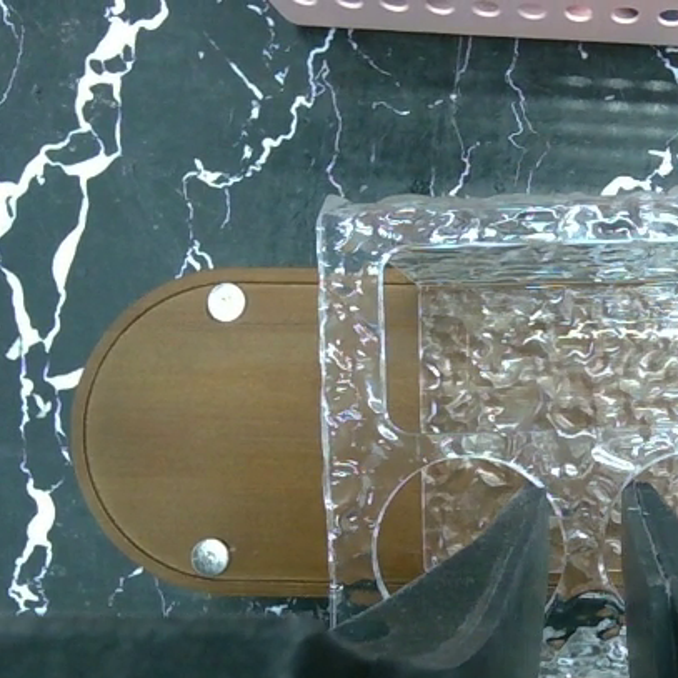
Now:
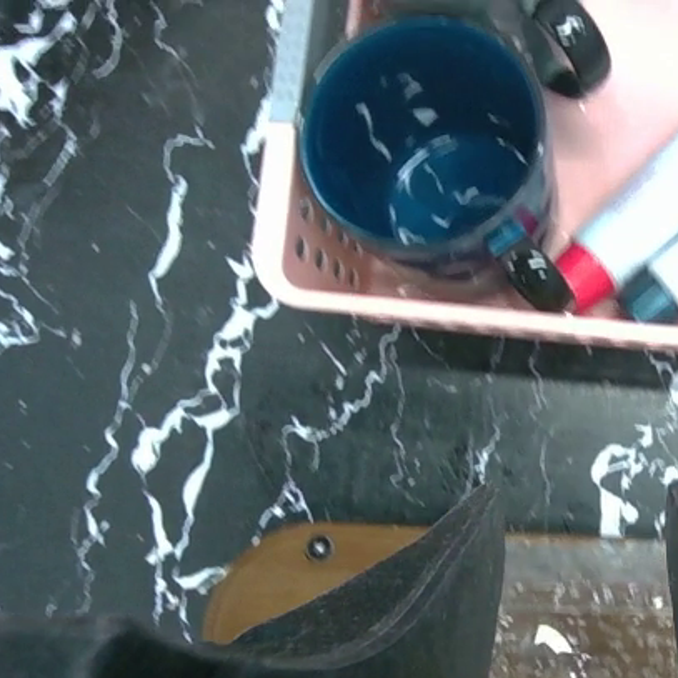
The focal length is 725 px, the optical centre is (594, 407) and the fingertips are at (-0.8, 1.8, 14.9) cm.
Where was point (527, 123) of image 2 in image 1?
out of view
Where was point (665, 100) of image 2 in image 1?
out of view
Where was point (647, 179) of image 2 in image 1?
out of view
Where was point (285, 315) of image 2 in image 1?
[178, 27]
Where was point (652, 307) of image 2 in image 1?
out of view
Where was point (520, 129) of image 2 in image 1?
out of view
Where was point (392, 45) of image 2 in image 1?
out of view
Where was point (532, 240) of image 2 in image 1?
out of view
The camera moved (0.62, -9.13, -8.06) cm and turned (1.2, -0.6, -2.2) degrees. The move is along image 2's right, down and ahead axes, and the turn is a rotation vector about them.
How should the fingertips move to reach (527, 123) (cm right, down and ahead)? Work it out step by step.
Match in image 1: out of view, so can't triangulate
Estimated depth ≈ 28.9 cm
Right of the camera = (x - centre x) · depth / focal length = (527 - 594) · 28.9 / 725 = -2.7 cm
Down from the camera = (y - centre y) · depth / focal length = (123 - 407) · 28.9 / 725 = -11.3 cm
From the fingertips = (right, down, depth) - fingertips = (-2.7, -11.3, 28.9) - (-0.8, 1.8, 14.9) = (-1.9, -13.1, 14.0) cm
Between the fingers? no
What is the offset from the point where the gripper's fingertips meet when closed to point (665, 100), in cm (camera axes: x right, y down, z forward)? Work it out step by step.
Match in image 1: out of view, so can't triangulate
Estimated depth ≈ 33.7 cm
Right of the camera = (x - centre x) · depth / focal length = (665 - 594) · 33.7 / 725 = 3.3 cm
Down from the camera = (y - centre y) · depth / focal length = (100 - 407) · 33.7 / 725 = -14.3 cm
From the fingertips = (right, down, depth) - fingertips = (3.3, -14.3, 33.7) - (-0.8, 1.8, 14.9) = (4.1, -16.1, 18.8) cm
Between the fingers? no
